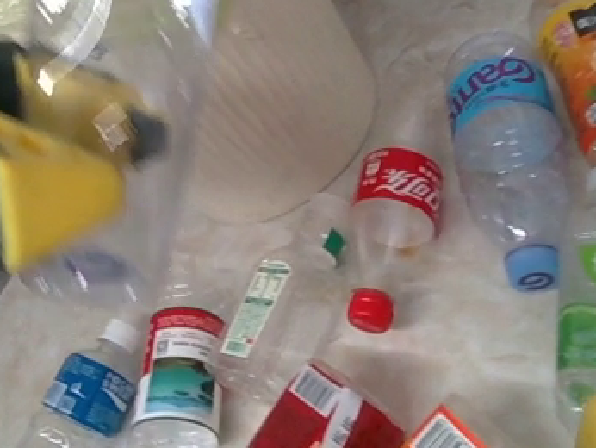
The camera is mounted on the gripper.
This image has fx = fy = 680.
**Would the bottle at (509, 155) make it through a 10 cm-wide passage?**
Yep.

